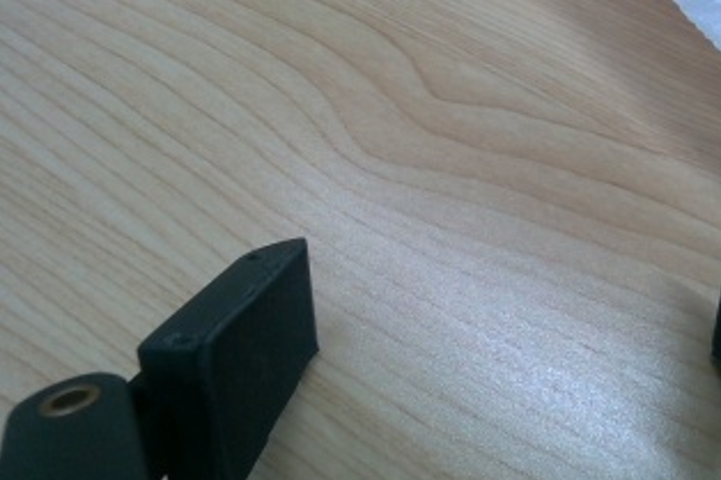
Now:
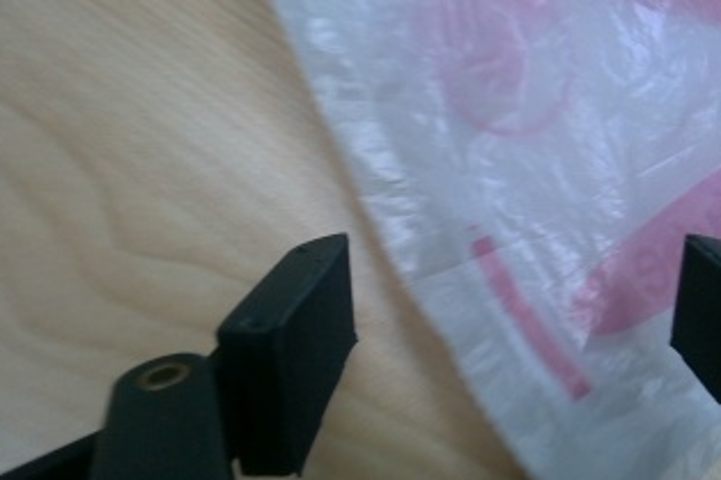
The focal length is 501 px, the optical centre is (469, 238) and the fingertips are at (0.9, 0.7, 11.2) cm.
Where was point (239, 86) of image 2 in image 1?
out of view
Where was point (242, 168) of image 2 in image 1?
[525, 40]
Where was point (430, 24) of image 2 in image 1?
out of view
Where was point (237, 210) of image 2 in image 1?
[529, 68]
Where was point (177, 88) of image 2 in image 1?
out of view
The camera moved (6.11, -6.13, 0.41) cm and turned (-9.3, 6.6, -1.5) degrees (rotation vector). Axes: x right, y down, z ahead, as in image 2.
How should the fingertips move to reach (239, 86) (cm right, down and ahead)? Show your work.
Match in image 1: out of view, so can't triangulate
Estimated depth ≈ 13.8 cm
Right of the camera = (x - centre x) · depth / focal length = (239 - 469) · 13.8 / 501 = -6.3 cm
Down from the camera = (y - centre y) · depth / focal length = (86 - 238) · 13.8 / 501 = -4.2 cm
Offset = (right, down, depth) - fingertips = (-6.3, -4.2, 13.8) - (0.9, 0.7, 11.2) = (-7.2, -4.9, 2.6) cm
Between the fingers? no
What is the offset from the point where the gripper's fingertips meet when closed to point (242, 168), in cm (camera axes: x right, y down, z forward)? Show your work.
Match in image 1: (525, 40)
Lens distortion: small
With the camera's turn undone = (525, 40) rotated by (9.3, -6.6, 1.5) degrees = (476, -59)
Parallax in x = 476 - 242 = 234 px
Pixels from centre = 476 - 469 = 7 px
Depth = (focal length · move right - pixels from centre · move ahead) / parallax = (501 · 6.11 - 7 · 0.41) / 234 = (3061.11 - 2.87) / 234 = 3058.24 / 234 = 13.1 cm
Right of the camera = (x - centre x) · depth / focal length = (242 - 469) · 13.1 / 501 = -5.9 cm
Down from the camera = (y - centre y) · depth / focal length = (168 - 238) · 13.1 / 501 = -1.8 cm
Offset = (right, down, depth) - fingertips = (-5.9, -1.8, 13.1) - (0.9, 0.7, 11.2) = (-6.8, -2.5, 1.9) cm
Between the fingers? no
